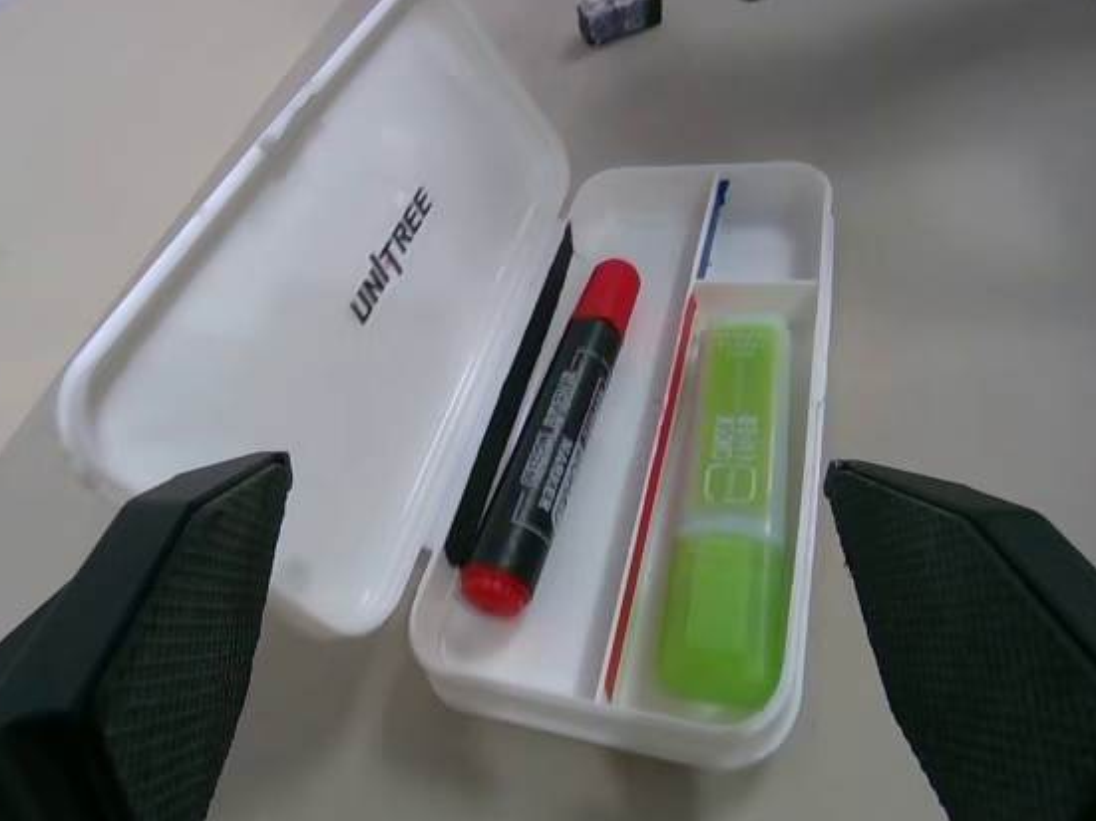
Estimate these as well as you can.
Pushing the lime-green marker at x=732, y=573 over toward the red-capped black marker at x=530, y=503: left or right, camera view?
Left
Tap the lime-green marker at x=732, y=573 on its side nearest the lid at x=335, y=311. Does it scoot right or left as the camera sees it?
Right
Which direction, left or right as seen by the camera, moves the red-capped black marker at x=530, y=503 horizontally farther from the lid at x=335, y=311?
Right
